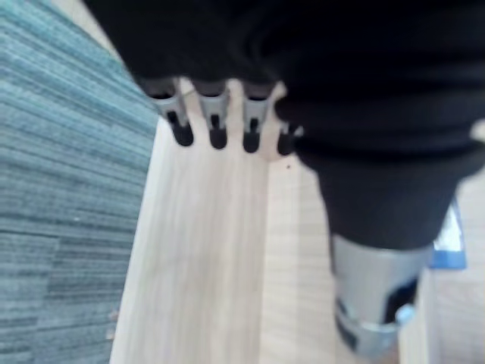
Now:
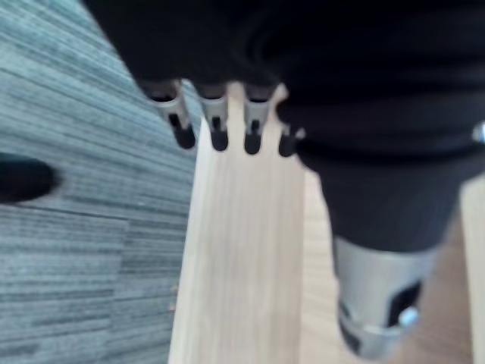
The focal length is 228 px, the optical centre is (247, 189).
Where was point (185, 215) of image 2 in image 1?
[131, 231]
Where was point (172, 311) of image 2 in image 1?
[110, 340]
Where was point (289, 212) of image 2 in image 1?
[250, 227]
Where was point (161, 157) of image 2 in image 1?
[105, 168]
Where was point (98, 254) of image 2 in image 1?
[19, 277]
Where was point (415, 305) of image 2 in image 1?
on the gripper
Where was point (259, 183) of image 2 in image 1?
[217, 197]
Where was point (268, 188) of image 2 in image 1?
[227, 202]
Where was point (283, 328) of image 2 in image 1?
[241, 352]
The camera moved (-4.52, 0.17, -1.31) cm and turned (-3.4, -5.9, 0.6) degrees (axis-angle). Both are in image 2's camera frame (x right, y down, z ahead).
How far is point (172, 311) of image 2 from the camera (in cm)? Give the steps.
Same point in image 1: (110, 340)
Lens distortion: small
Without the rotation = (110, 340) rotated by (3.4, 5.9, -0.6) degrees = (146, 315)
Disparity in x = 146 - 172 = -26 px
Pixels from centre = 146 - 247 = -101 px
Depth = (focal length * move right - pixels from centre * move ahead) / disparity = (228 * (-4.52) - (-101) * (-1.31)) / (-26) = (-1030.56 - 132.31) / (-26) = -1162.87 / (-26) = 44.7 cm
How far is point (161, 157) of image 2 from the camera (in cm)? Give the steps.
Same point in image 1: (105, 168)
Lens distortion: small
Without the rotation = (105, 168) rotated by (3.4, 5.9, -0.6) degrees = (135, 157)
Disparity in x = 135 - 161 = -26 px
Pixels from centre = 135 - 247 = -112 px
Depth = (focal length * move right - pixels from centre * move ahead) / disparity = (228 * (-4.52) - (-112) * (-1.31)) / (-26) = (-1030.56 - 146.72) / (-26) = -1177.28 / (-26) = 45.3 cm
